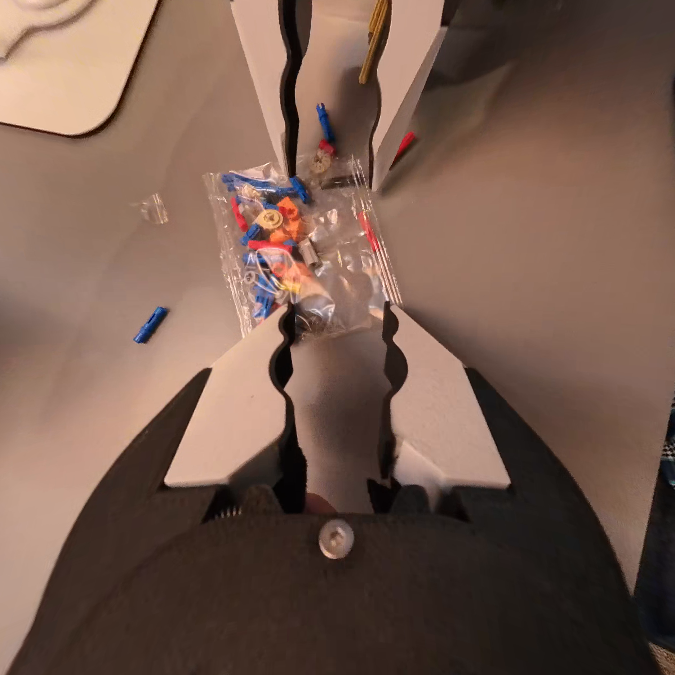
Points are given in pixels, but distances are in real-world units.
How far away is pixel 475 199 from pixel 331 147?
88 mm

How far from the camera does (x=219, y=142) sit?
0.598 feet

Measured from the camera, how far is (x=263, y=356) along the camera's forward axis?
97 millimetres

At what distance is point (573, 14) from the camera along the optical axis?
16.4 centimetres

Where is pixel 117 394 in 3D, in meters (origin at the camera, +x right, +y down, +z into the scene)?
(-0.127, 0.033, 0.169)

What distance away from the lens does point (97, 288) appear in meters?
0.179

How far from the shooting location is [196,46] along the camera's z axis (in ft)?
0.634

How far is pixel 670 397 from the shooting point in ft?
0.442

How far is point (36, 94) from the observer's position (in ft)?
0.657

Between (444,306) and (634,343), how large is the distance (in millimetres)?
90

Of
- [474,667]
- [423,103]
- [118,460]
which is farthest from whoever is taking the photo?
[423,103]

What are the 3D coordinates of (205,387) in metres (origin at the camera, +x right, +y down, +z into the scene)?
(-0.039, 0.015, 0.085)

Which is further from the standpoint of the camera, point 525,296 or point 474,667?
point 525,296

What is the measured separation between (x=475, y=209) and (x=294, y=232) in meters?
0.100

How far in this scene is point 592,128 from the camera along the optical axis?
0.508 feet

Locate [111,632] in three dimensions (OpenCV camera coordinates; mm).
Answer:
(-31, 40, 40)

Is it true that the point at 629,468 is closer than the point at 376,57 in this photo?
Yes

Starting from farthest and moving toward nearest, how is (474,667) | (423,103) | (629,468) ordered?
(423,103) → (629,468) → (474,667)

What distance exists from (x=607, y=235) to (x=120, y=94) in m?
0.307

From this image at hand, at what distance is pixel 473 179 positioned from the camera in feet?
0.524

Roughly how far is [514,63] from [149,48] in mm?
235

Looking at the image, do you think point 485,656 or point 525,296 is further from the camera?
point 525,296

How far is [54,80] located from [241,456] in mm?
298
